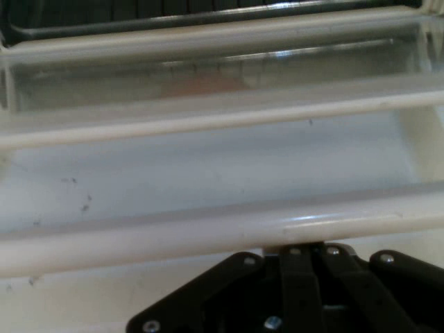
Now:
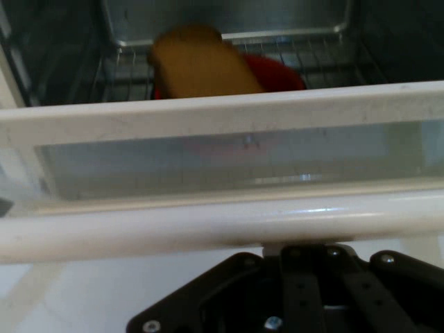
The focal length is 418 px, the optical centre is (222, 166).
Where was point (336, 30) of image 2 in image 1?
out of view
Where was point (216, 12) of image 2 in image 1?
out of view
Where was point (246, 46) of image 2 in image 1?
out of view
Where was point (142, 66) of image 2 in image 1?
out of view
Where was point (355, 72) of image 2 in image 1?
out of view
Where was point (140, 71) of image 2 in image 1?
out of view
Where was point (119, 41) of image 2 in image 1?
out of view
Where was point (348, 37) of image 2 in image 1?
out of view
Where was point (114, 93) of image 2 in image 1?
out of view
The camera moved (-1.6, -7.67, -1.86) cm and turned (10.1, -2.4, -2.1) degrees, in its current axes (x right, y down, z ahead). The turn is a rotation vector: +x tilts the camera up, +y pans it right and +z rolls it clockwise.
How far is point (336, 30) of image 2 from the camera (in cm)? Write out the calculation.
Match in image 1: out of view, so can't triangulate
Depth ≈ 63.9 cm
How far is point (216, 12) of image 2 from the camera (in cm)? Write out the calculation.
Match in image 1: out of view, so can't triangulate
Depth ≈ 62.0 cm
